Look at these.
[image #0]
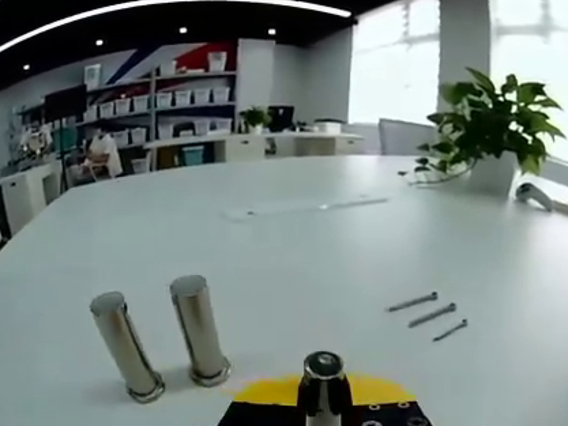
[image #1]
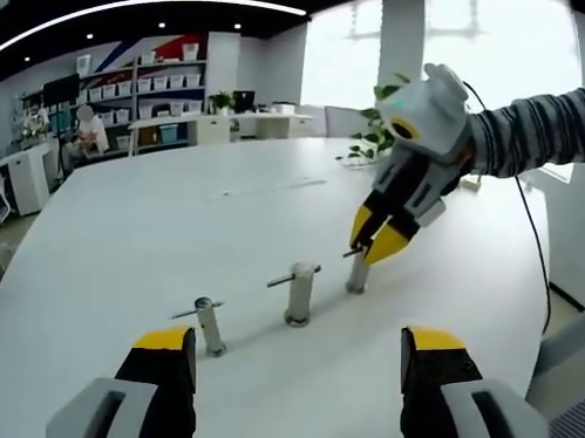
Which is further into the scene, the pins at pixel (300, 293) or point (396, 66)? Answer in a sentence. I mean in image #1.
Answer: Out of the pins at pixel (300, 293) and point (396, 66), the one further from the camera is point (396, 66).
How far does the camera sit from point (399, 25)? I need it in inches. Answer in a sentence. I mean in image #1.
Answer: The z-distance from the camera to point (399, 25) is 83.6 inches.
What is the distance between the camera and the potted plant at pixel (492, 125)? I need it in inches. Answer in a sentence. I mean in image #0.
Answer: The distance between the lens and the potted plant at pixel (492, 125) is 22.8 inches.
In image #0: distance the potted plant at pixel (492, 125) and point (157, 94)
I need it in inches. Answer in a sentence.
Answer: In the real scene, the potted plant at pixel (492, 125) and point (157, 94) are separated by 194.4 inches, point to point.
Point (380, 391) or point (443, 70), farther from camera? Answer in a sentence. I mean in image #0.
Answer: Of point (380, 391) and point (443, 70), the more remote from the camera is point (443, 70).
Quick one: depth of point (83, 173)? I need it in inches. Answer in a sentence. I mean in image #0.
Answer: The depth at point (83, 173) is 125.4 inches.
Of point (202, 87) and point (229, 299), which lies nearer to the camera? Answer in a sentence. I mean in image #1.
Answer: Between point (202, 87) and point (229, 299), the one closer to the camera is point (229, 299).
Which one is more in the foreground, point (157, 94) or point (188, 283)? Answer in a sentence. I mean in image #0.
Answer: Checking point (157, 94) against point (188, 283), the one with less depth is point (188, 283).
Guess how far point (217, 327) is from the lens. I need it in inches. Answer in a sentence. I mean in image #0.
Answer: Point (217, 327) has a depth from the camera of 7.7 inches.
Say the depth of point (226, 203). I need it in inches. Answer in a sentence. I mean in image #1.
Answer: The distance from the camera to point (226, 203) comes out to 18.6 inches.
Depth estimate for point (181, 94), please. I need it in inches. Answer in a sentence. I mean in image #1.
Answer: From where the picture was taken, point (181, 94) is about 162.1 inches away.
